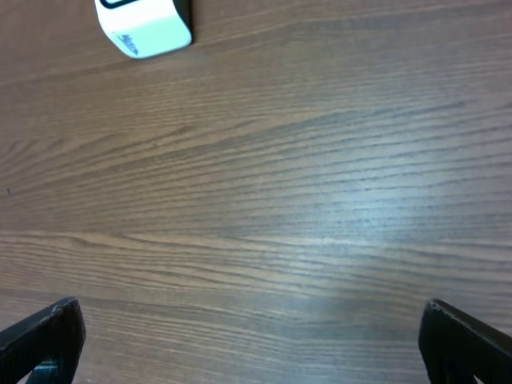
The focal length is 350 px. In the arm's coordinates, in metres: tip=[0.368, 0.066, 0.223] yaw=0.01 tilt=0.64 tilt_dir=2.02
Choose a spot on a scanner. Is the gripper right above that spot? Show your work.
Scanner: pixel (144, 24)
Where the gripper would land: (329, 265)
Gap right in the picture ≈ -0.180 m
Gap up in the picture ≈ 0.245 m
Picture right, in the arm's axes = (cos(yaw), sin(yaw)) = (cos(0.01), sin(0.01)) = (1.000, 0.010)
Picture up, in the arm's axes = (-sin(yaw), cos(yaw)) = (-0.010, 1.000)
Move = gap right × picture right + gap up × picture up = -0.180 × (1.000, 0.010) + 0.245 × (-0.010, 1.000) = (-0.182, 0.243) m
Goal = tip + move = (0.368, 0.066) + (-0.182, 0.243) = (0.186, 0.309) m
Distance to move = √((-0.182)² + 0.243²) = 0.304 m
Lined up (within 0.02 m)? 0.304 ≥ 0.02, so no
